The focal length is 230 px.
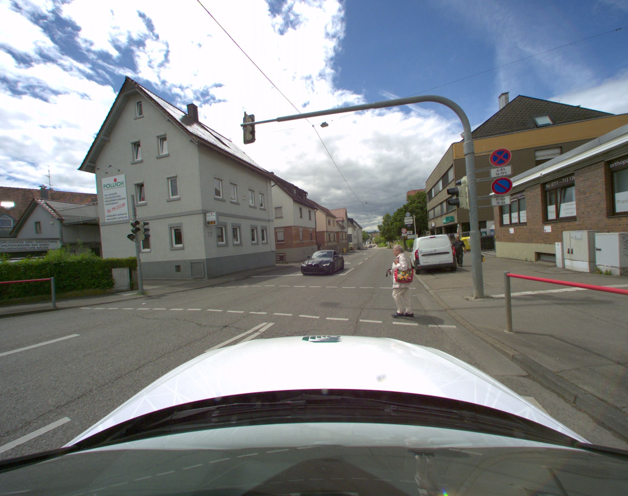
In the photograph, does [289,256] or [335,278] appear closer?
[335,278]

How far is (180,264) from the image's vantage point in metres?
14.9

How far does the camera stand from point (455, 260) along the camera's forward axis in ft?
34.8

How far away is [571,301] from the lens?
481 cm

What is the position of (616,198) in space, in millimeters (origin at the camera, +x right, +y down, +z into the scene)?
(9491, -1517, 7467)

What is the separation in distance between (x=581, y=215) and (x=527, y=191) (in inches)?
146

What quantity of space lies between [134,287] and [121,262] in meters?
1.29

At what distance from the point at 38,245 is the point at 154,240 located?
968cm

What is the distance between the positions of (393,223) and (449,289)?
41104 mm

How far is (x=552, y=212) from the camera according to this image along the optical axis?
410 inches

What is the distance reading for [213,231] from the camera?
1518 cm

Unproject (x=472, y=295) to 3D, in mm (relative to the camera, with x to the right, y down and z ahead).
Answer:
(3999, 1241, 6084)

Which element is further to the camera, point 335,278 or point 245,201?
point 245,201

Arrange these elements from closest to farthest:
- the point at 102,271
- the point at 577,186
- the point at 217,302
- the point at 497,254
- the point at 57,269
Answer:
the point at 217,302
the point at 577,186
the point at 57,269
the point at 102,271
the point at 497,254

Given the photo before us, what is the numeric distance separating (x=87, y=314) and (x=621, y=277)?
51.0ft

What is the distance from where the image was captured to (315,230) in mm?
36495

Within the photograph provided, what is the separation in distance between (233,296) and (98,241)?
20621 millimetres

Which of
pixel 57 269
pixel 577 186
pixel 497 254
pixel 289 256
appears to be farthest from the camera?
pixel 289 256

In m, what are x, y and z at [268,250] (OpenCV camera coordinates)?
(-4.69, 0.38, 21.99)

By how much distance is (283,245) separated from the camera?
29069 millimetres

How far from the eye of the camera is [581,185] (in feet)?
28.1

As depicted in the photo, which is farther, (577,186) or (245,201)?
(245,201)

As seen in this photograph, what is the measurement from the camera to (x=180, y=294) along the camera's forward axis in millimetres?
9677
